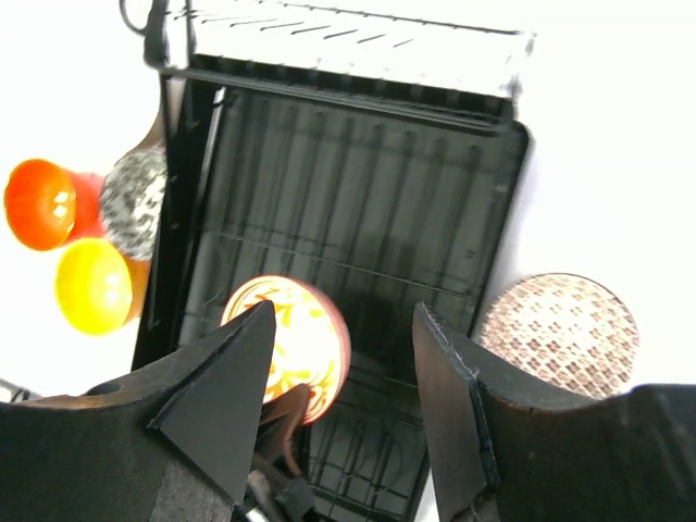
How far does the TCP still need to travel forward to reach the level of the red-on-white bowl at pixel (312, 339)?
Options: 0.156 metres | 0.026 metres | 0.086 metres | 0.047 metres
0.086 metres

left or right of the jaws: the red-on-white bowl
Options: left | right
left

